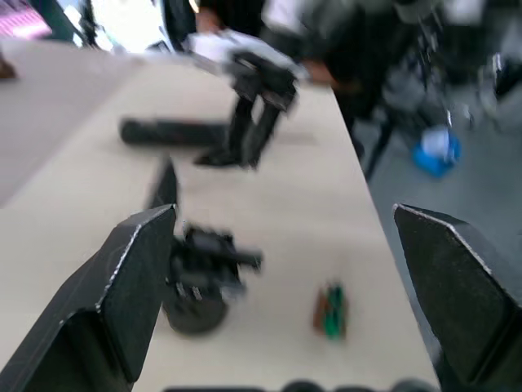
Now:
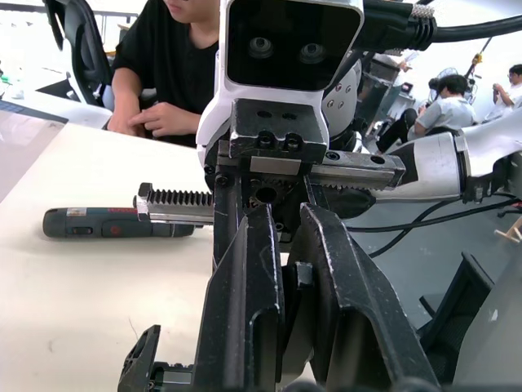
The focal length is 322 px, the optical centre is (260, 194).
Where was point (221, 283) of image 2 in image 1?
on the gripper
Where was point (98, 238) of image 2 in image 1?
[166, 144]
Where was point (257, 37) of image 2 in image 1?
moved
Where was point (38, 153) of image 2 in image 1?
[125, 84]
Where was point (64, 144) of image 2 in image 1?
[146, 76]
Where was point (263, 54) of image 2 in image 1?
moved
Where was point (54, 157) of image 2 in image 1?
[137, 86]
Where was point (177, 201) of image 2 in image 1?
moved
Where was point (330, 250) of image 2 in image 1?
on the gripper
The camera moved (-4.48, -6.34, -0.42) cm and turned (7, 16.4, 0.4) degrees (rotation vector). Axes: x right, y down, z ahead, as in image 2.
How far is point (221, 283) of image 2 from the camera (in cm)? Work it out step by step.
Match in image 1: it moves with the camera, so can't triangulate
Depth by eye ≈ 6.3 cm
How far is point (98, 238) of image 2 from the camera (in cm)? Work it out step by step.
Match in image 1: (166, 144)
Lens distortion: small
With the camera's turn undone = (166, 144) rotated by (-7, -16.4, -0.4) degrees = (55, 181)
Disparity in y = 181 − 238 = -57 px
Pixels from centre = 181 − 194 = -13 px
Depth = (focal length × move down − pixels from centre × move ahead) / disparity = (322 × (-6.34) − (-13) × (-0.42)) / (-57) = (-2041.48 − 5.46) / (-57) = -2046.94 / (-57) = 35.9 cm
